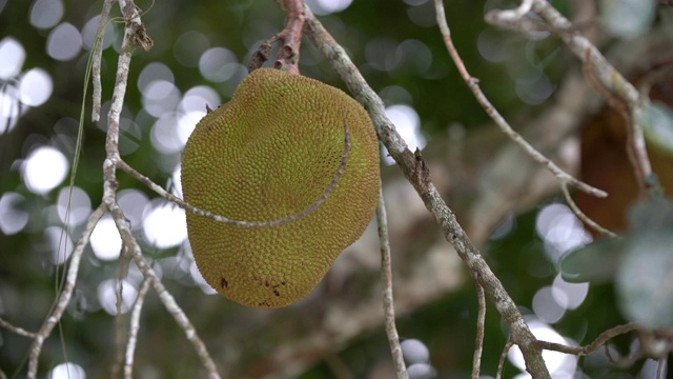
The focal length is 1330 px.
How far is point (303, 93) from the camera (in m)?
2.090
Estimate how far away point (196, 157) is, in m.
2.074
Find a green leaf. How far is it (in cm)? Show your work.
Pixel: (592, 262)
Edge pixels: (561, 274), (620, 251)
Apparent size = √((620 − 561)² + (274 − 251)²) = 63 px
Actual size ≈ 9.6 cm
Distance from the camera = focal length × actual size ÷ apparent size = 1330 × 9.6 ÷ 63 = 202.7 cm
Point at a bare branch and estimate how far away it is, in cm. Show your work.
Pixel: (245, 223)
Edge pixels: (121, 168), (335, 185)
Apparent size = √((335 − 121)² + (185 − 168)²) = 215 px
Actual size ≈ 28.6 cm
Distance from the camera = focal length × actual size ÷ apparent size = 1330 × 28.6 ÷ 215 = 176.9 cm
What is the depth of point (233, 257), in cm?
198.7
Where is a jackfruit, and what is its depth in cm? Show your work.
Pixel: (278, 184)
Edge pixels: (242, 302), (311, 79)
Apparent size = √((311 − 242)² + (302 − 79)²) = 233 px
Actual size ≈ 35.6 cm
Distance from the camera = focal length × actual size ÷ apparent size = 1330 × 35.6 ÷ 233 = 203.2 cm
